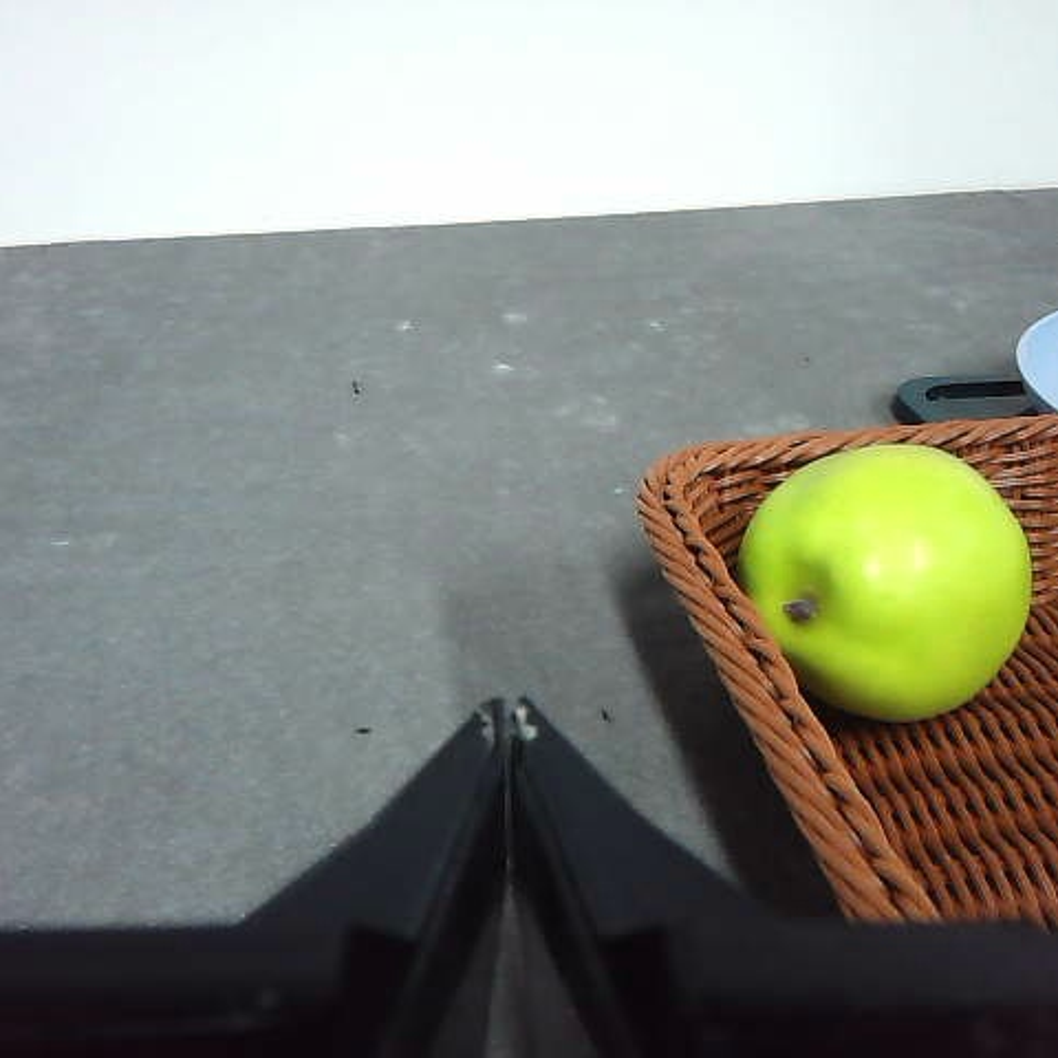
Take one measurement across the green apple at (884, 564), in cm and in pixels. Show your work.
Real size ~ 7.1 cm
Endpoints: (809, 466), (980, 690)
Size in pixels = sqrt((980 - 809)**2 + (690 - 466)**2) = 282 px
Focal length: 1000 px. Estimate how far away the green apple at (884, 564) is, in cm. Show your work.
Distance from the camera = focal length * real size / size in pixels = 1000 * 7.1 / 282 = 25.2 cm
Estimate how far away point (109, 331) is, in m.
0.567
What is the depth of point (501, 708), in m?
0.130
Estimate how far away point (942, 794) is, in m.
0.259
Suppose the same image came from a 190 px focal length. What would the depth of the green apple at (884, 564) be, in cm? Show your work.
Distance from the camera = focal length * real size / size in pixels = 190 * 7.1 / 282 = 4.8 cm
